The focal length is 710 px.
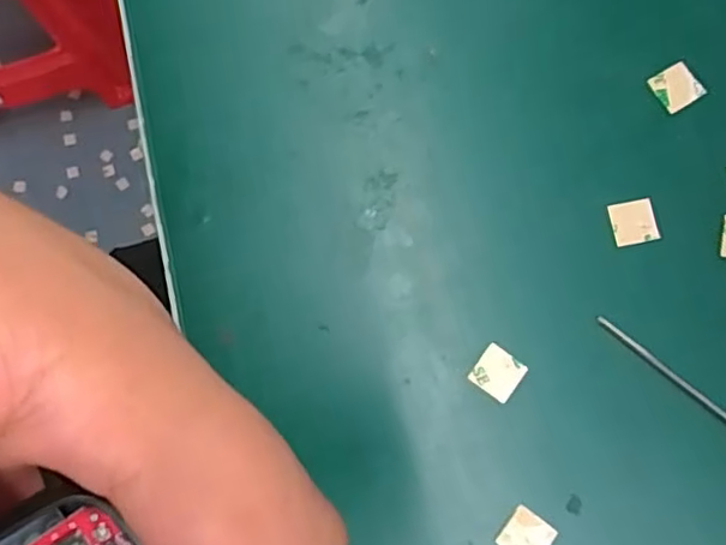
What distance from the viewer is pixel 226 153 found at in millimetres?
259

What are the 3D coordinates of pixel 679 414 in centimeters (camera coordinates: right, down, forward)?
(10.6, 4.8, 23.8)

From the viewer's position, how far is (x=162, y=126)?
0.850 ft

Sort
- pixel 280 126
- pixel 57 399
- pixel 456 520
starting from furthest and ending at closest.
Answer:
pixel 280 126
pixel 456 520
pixel 57 399

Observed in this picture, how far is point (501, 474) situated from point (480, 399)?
0.026m

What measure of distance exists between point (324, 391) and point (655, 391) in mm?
113

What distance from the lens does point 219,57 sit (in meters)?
0.265

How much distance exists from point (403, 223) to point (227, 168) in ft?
0.219

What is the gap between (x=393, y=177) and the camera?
0.258 meters

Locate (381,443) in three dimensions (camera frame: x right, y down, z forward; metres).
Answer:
(0.006, 0.059, 0.243)

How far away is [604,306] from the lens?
0.248 m

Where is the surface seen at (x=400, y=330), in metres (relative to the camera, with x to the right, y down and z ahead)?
(0.013, 0.020, 0.248)

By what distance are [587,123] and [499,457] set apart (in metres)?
0.125

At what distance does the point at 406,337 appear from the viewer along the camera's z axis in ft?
0.812

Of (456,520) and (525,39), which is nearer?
(456,520)

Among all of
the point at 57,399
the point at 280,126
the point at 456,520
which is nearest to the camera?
the point at 57,399

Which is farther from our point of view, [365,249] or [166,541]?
[365,249]

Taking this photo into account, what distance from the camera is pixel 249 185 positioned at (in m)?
0.256

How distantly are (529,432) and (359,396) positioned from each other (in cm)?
5.9

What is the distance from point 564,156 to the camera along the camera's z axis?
0.258 metres

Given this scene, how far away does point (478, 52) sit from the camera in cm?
26.5

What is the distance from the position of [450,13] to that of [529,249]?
9.5 centimetres

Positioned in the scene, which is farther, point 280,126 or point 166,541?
point 280,126
